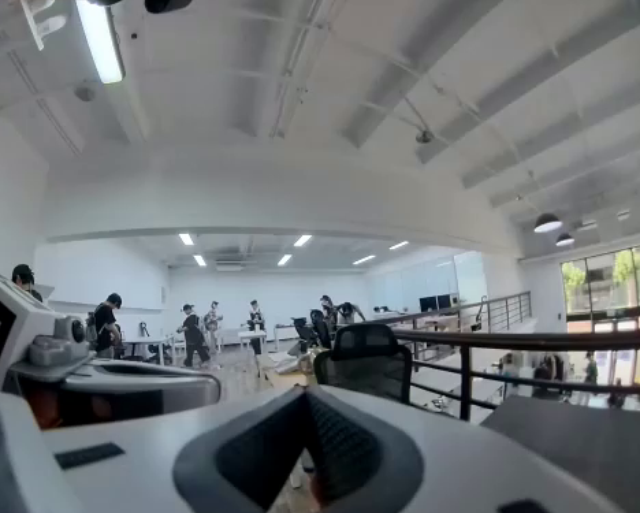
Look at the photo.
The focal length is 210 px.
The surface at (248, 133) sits 2410mm from the camera.
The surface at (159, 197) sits 1814mm from the camera.
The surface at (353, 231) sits 2635mm from the camera.
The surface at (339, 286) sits 5603mm from the camera.
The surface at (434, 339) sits 1185mm from the camera.
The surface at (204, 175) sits 2067mm from the camera.
